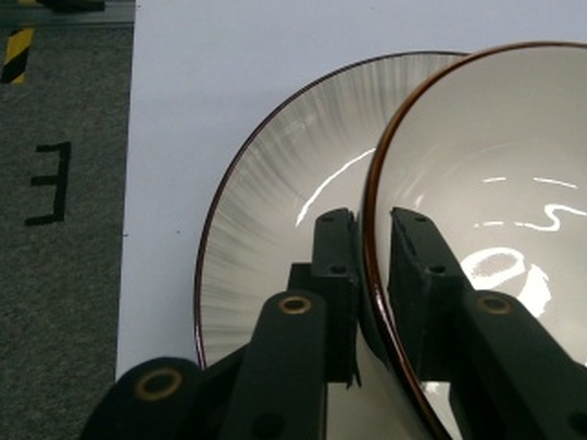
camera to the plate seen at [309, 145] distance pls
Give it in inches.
Maybe 5.7 in.

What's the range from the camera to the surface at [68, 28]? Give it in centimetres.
Maybe 104.1 cm.

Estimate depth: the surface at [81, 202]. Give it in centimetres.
Looks like 83.0 cm.

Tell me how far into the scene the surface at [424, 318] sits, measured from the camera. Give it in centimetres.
Maybe 7.2 cm.

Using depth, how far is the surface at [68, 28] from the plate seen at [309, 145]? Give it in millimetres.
~1150 mm

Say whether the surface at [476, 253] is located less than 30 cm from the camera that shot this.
yes

